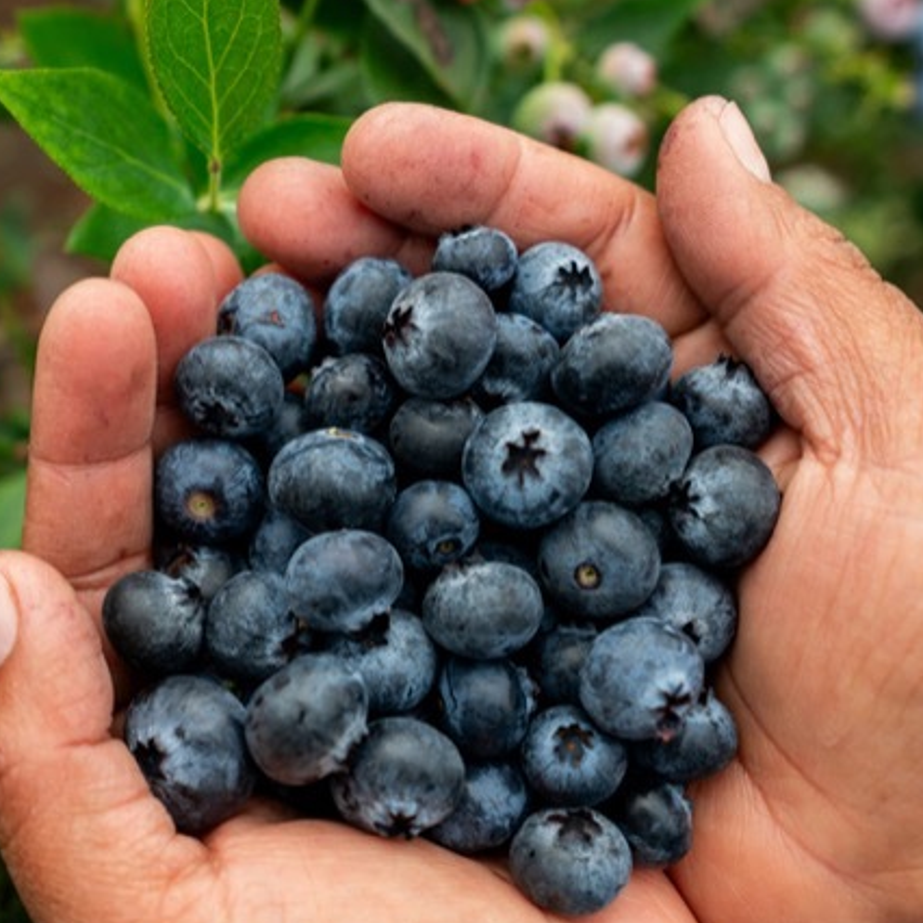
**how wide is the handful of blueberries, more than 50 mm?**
yes

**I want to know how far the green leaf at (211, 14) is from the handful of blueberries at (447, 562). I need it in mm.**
82

